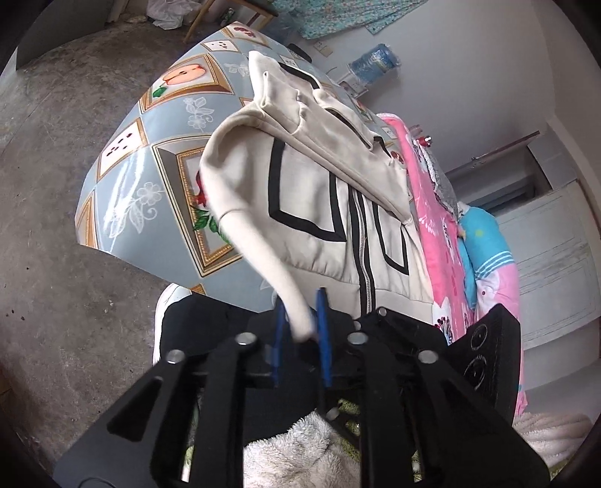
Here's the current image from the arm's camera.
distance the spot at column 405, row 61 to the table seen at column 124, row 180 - 89 inches
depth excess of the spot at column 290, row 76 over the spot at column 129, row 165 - 9 inches
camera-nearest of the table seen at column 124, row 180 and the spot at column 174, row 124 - the table seen at column 124, row 180
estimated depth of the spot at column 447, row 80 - 59 inches
